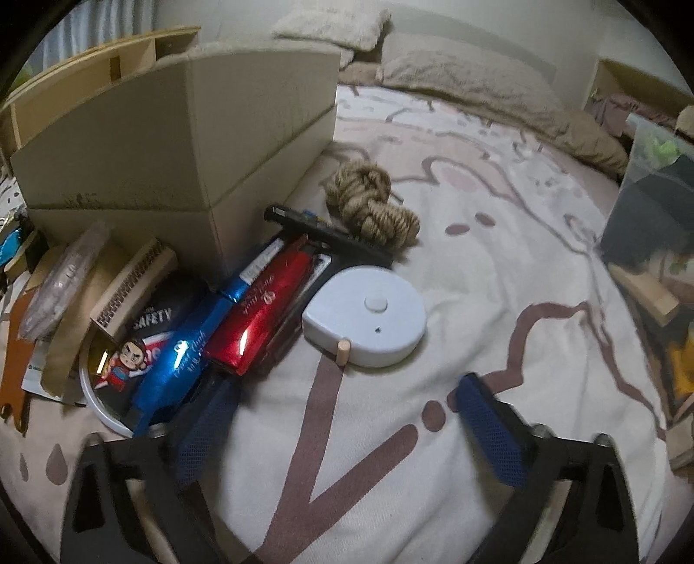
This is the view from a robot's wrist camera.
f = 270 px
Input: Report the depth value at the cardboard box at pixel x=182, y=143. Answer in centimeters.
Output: about 7.6 centimeters
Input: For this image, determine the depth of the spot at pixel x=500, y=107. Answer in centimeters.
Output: about 57.0 centimeters
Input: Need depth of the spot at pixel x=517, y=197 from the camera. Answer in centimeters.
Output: about 25.9 centimeters
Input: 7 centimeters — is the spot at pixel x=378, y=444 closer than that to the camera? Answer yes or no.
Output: no
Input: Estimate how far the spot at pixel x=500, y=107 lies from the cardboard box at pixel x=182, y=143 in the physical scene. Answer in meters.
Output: about 0.897 meters
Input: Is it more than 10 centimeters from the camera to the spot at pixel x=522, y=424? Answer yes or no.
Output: no
